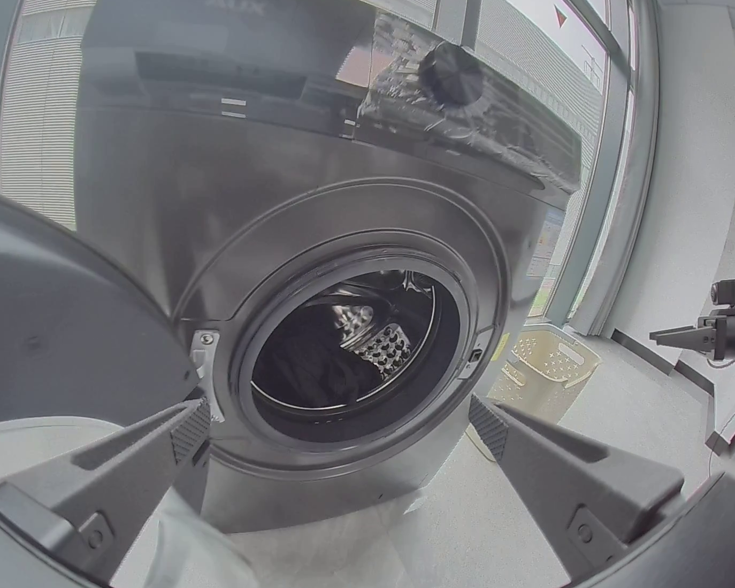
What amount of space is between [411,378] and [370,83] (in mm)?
423

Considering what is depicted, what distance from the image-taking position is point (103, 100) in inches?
4.11

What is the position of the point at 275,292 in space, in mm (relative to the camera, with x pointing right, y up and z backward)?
(-81, 1, -237)

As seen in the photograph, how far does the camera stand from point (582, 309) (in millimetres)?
1771

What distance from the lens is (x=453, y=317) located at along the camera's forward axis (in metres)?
0.369

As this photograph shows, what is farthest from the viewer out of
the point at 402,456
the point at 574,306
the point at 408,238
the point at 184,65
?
the point at 574,306

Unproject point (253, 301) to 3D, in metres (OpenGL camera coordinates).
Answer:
(-0.099, -0.008, -0.232)

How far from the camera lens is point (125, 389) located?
0.115 meters

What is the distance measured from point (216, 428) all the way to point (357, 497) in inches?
15.35

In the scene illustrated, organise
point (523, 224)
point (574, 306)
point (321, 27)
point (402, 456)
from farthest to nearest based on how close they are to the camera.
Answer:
point (574, 306), point (402, 456), point (523, 224), point (321, 27)

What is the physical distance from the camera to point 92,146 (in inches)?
4.52

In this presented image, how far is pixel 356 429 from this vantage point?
1.397ft

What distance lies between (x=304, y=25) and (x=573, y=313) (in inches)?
91.88

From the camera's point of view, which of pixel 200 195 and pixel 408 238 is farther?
pixel 408 238

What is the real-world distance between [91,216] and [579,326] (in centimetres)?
244.2

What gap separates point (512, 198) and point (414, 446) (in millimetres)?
441

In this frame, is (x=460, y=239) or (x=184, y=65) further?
(x=460, y=239)

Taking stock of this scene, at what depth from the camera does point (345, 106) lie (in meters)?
0.175

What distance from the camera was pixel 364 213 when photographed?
0.234 m

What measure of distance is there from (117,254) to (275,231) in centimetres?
12.7

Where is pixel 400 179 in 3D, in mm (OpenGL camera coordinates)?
(31, 99, -229)

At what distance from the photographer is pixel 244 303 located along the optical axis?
0.750ft

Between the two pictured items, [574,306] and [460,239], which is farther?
[574,306]
